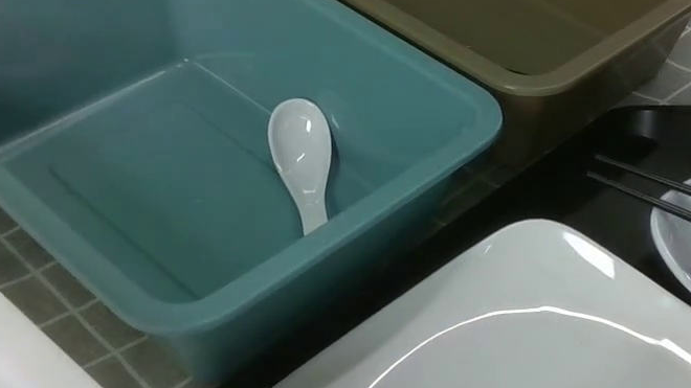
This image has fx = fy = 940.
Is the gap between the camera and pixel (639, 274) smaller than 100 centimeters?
yes
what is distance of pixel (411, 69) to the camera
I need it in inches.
Pixel (411, 69) sits about 21.1 inches away.
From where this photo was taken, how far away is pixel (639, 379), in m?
Somewhere near 0.469 meters.
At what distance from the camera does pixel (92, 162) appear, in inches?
Approximately 24.2 inches.
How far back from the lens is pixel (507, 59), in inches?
Pixel (507, 59) sits about 27.0 inches away.
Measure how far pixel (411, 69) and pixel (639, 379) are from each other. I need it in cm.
Around 21.0 centimeters, point to point.
